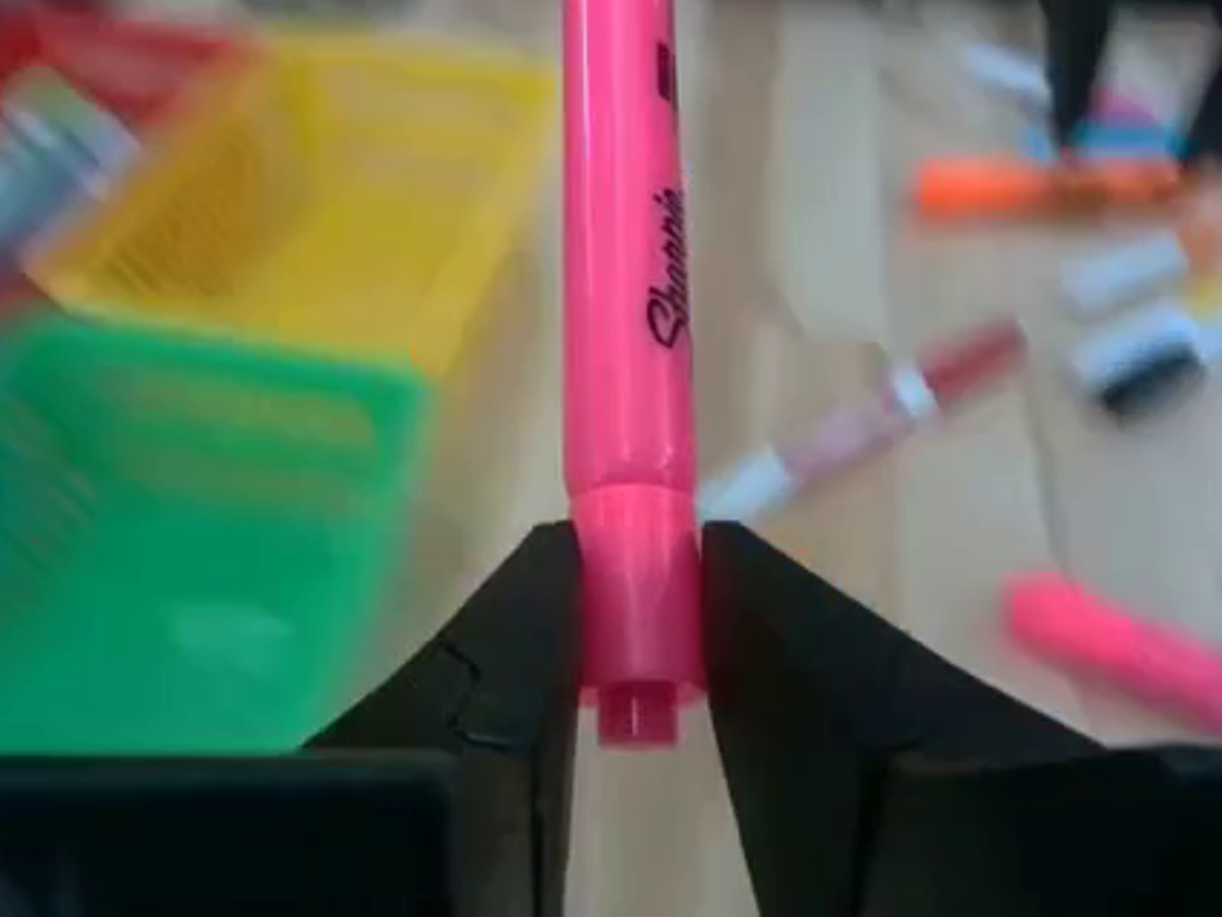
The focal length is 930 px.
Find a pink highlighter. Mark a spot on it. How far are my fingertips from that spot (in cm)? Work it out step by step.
Where the fingertips would meet: at (647, 570), depth ~ 11.0 cm
Pink highlighter: at (622, 314), depth ~ 11.6 cm
Ahead = object depth - fingertip depth = 11.6 - 11.0 = 0.6 cm
Right of the fingertips ~ -0.2 cm
Down from the fingertips ~ -3.1 cm
Distance = sqrt(ahead**2 + right**2 + down**2) = sqrt(0.6**2 + (-0.2)**2 + (-3.1)**2) = 3.2 cm
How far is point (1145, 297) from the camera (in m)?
0.34
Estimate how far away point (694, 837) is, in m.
0.21
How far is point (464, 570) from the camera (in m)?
0.26
